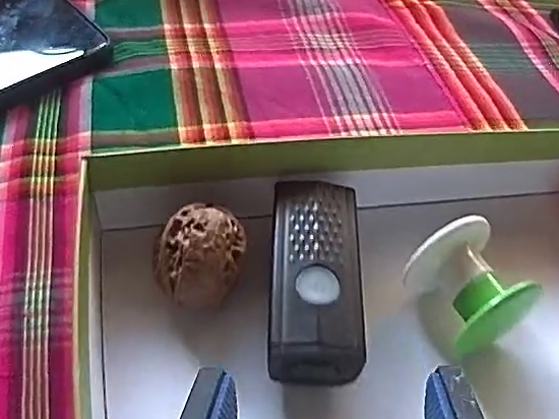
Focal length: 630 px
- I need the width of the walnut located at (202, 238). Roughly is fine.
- 3cm.
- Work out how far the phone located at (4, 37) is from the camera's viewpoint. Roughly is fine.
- 26cm.
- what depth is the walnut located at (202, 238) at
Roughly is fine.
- 18cm.
